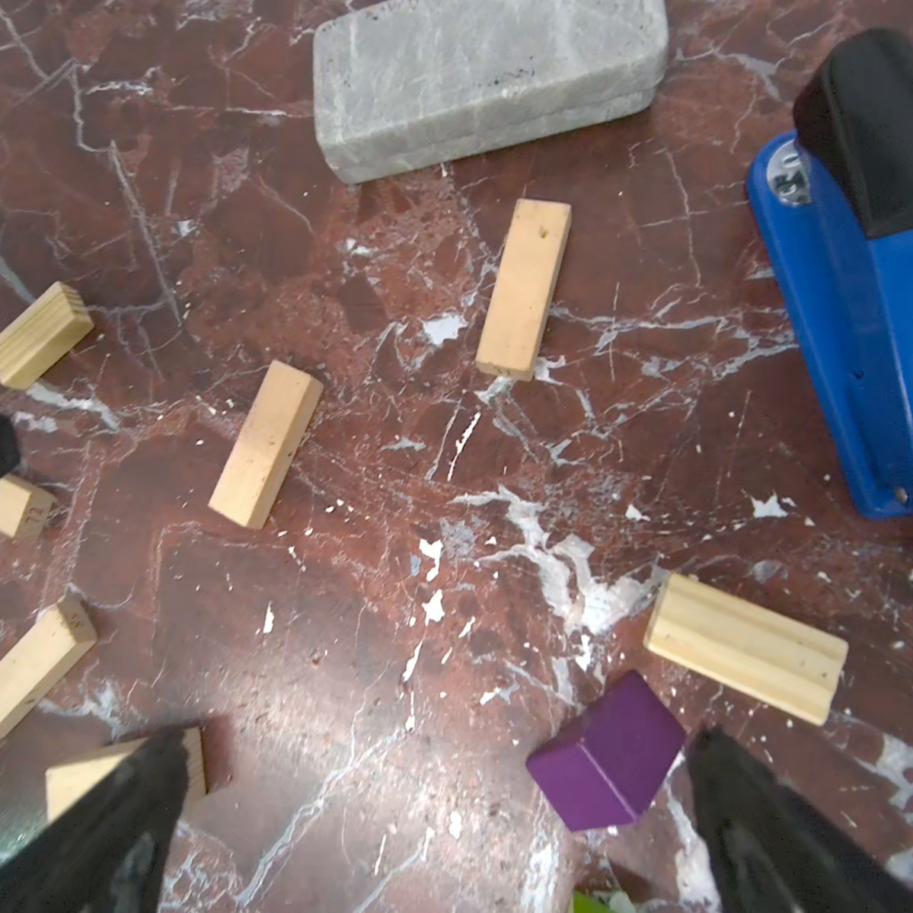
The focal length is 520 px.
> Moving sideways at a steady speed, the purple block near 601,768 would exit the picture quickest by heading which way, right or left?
right
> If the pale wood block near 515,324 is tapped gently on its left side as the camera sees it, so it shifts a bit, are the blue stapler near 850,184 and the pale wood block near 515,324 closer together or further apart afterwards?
closer together
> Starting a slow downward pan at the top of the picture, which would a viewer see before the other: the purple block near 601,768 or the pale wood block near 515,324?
the pale wood block
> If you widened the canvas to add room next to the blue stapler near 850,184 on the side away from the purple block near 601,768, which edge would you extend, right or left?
right
